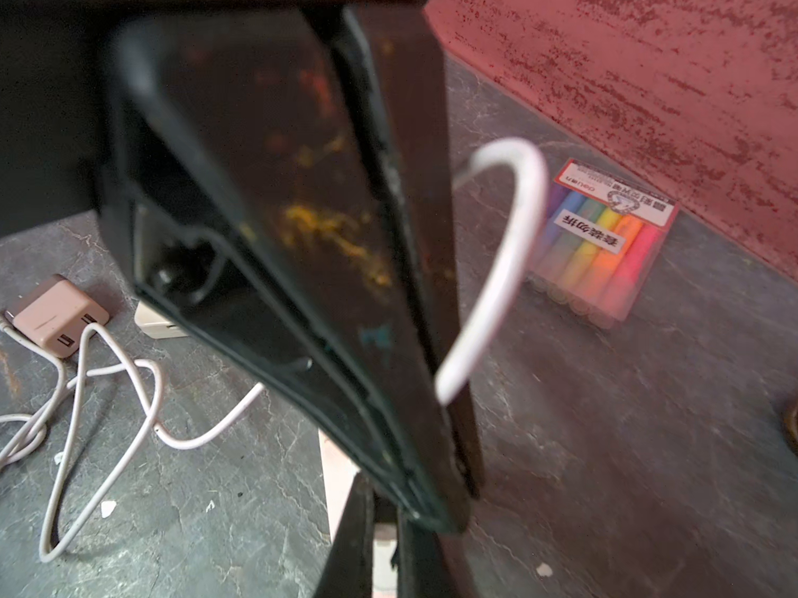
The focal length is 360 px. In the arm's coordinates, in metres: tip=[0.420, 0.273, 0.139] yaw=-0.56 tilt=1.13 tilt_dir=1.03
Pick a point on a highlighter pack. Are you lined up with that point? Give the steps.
Highlighter pack: pixel (609, 219)
Where the gripper would land, going straight down: (378, 497)
Gap right in the image ≈ 0.182 m
Gap up in the image ≈ 0.204 m
Image right, in the arm's axes = (cos(yaw), sin(yaw)) = (cos(-0.56), sin(-0.56)) = (0.847, -0.531)
Image up, in the arm's axes = (-sin(yaw), cos(yaw)) = (0.531, 0.847)
Move = gap right × image right + gap up × image up = 0.182 × (0.847, -0.531) + 0.204 × (0.531, 0.847) = (0.262, 0.076) m
Goal = tip + move = (0.420, 0.273) + (0.262, 0.076) = (0.682, 0.349) m
Distance to move = √(0.262² + 0.076²) = 0.273 m
Lined up (within 0.02 m)? 0.273 ≥ 0.02, so no
